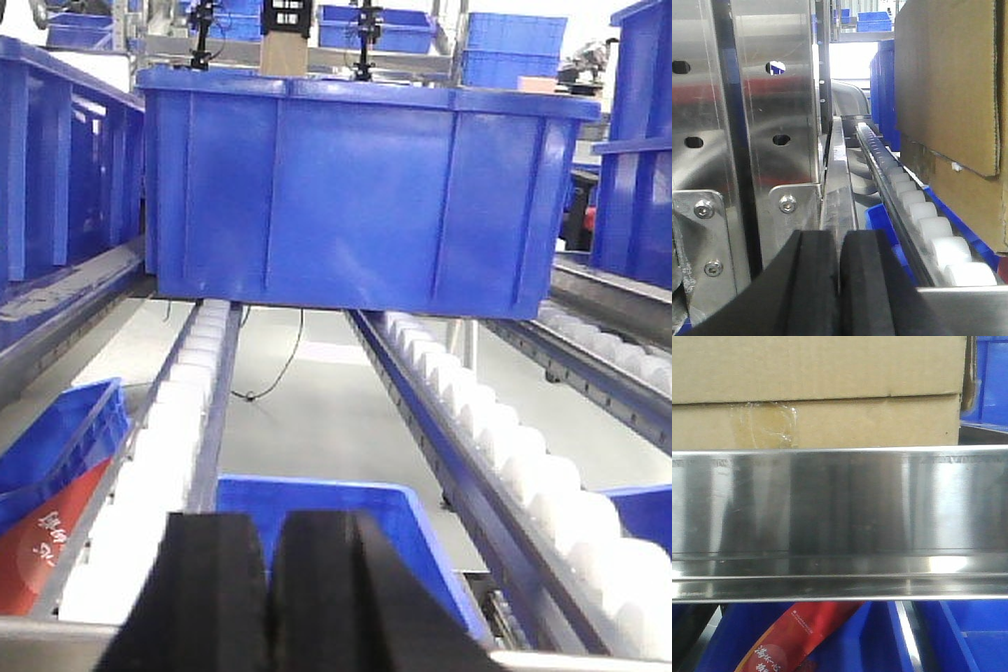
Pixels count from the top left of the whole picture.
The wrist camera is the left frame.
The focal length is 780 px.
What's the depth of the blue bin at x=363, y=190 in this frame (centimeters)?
61.4 cm
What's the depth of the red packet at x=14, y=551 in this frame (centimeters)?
79.9 cm
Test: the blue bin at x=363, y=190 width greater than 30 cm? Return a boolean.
false
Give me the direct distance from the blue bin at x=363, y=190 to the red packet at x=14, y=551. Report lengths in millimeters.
504 mm
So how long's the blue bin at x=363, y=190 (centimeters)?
33.4 cm
